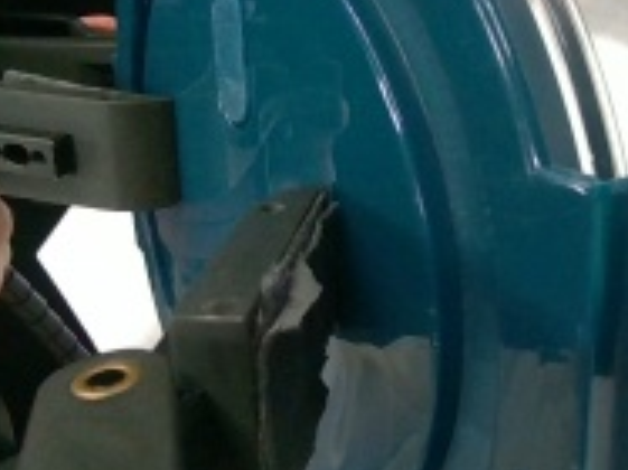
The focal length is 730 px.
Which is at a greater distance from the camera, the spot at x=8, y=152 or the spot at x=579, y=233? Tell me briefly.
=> I'd go with the spot at x=8, y=152.
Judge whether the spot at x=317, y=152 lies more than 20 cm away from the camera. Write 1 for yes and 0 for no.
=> 0
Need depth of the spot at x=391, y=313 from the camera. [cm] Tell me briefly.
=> 8.9 cm, roughly.
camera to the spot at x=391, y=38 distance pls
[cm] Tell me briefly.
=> Close to 8.2 cm.
